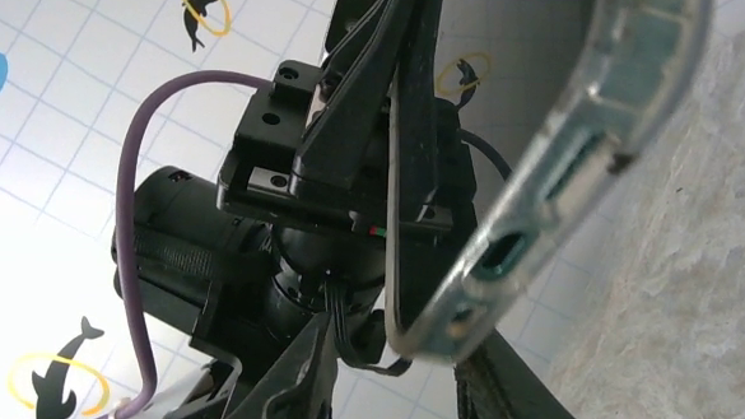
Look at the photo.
> If I'm looking through this camera, how far away is the phone?
4.9 centimetres
> gripper has to go left to reach the phone? Yes or no?
No
